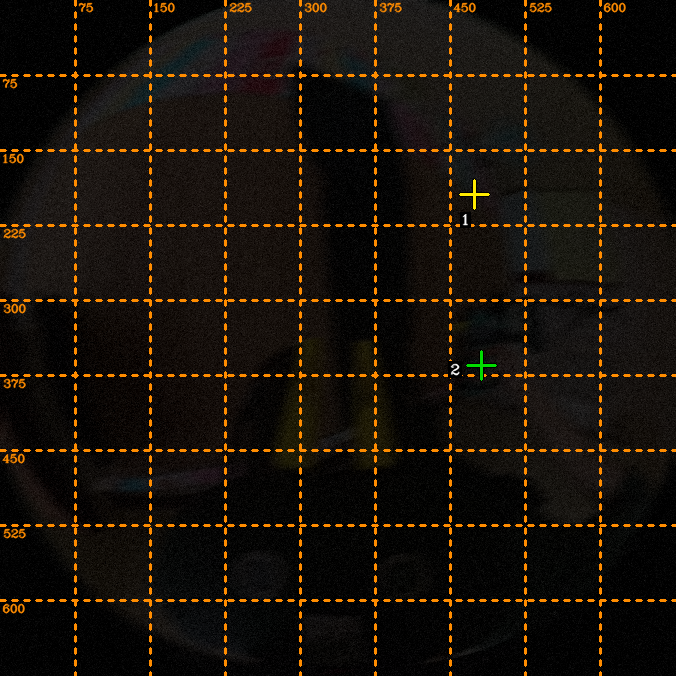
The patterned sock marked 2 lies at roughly 81.2 centimetres from the camera.
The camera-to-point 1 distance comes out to 86.2 centimetres.
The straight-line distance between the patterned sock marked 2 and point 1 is 106.6 centimetres.
